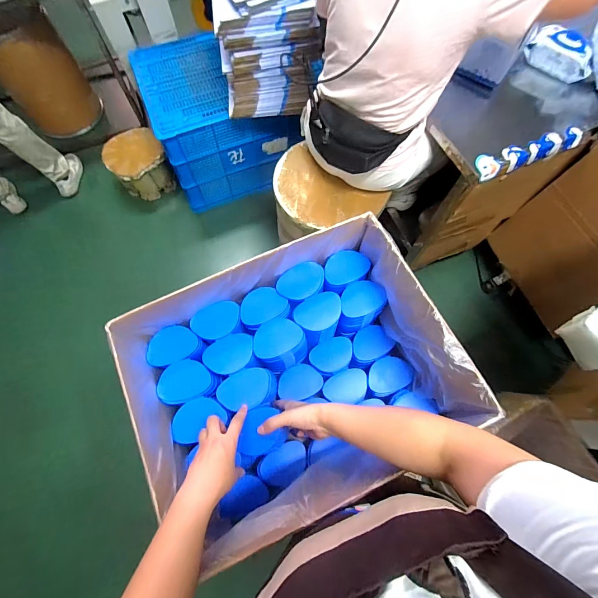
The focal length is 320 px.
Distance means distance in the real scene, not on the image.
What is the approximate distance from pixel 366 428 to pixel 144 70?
1.65 m

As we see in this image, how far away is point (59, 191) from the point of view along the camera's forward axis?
1.60 metres

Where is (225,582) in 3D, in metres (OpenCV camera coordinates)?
(-0.087, 0.333, 0.365)

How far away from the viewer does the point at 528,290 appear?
137.9cm

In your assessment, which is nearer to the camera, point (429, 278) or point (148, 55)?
point (148, 55)

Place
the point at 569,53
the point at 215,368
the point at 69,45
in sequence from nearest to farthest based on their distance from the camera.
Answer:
the point at 215,368 < the point at 569,53 < the point at 69,45

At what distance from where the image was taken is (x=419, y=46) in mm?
696

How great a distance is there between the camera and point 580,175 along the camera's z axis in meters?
1.07

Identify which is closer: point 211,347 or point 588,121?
point 211,347

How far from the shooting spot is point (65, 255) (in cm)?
173.6

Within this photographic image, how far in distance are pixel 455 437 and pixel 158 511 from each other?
0.38 meters

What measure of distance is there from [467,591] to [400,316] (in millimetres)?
401

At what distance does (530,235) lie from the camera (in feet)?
4.28

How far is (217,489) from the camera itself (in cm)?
41.2

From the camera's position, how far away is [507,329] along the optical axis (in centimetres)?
151.0

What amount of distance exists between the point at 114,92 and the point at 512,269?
2.33 meters

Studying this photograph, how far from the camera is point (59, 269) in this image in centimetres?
171.9

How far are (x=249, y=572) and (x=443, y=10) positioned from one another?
1.00 m

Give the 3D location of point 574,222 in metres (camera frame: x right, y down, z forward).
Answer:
(0.970, -0.266, 1.139)

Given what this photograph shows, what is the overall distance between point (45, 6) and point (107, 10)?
1.584ft

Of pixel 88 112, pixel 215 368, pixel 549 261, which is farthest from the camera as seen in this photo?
pixel 88 112

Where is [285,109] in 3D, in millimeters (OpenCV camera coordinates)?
(-52, -730, 1237)
